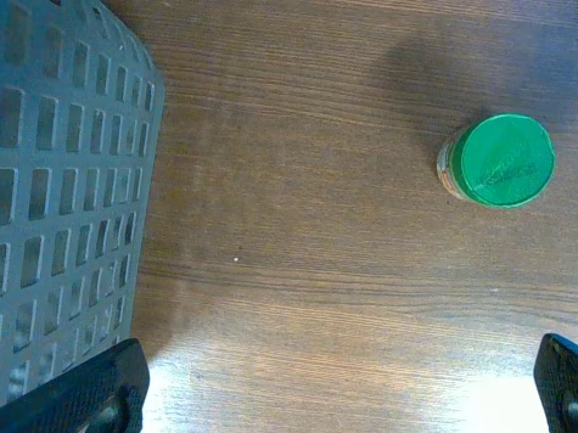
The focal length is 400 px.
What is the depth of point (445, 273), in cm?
37.0
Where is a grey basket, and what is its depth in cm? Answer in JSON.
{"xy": [60, 89], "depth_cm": 20.9}
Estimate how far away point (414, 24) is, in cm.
34.9
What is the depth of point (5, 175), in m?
0.18
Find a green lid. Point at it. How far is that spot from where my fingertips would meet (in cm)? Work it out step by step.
Where the fingertips would meet: at (341, 359), depth ≈ 9.5 cm
Green lid: at (504, 151), depth ≈ 27.6 cm
Ahead = object depth - fingertip depth = 27.6 - 9.5 = 18.1 cm
Right of the fingertips ≈ 11.3 cm
Down from the fingertips ≈ -8.2 cm
Distance = sqrt(ahead^2 + right^2 + down^2) = sqrt(18.1^2 + 11.3^2 + (-8.2)^2) = 22.9 cm
